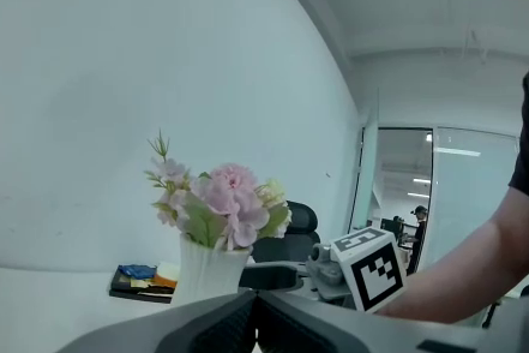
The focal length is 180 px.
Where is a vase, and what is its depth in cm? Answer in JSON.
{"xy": [210, 274], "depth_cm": 14.7}
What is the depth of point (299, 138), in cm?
101.3
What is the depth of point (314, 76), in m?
1.072
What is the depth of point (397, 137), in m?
1.853
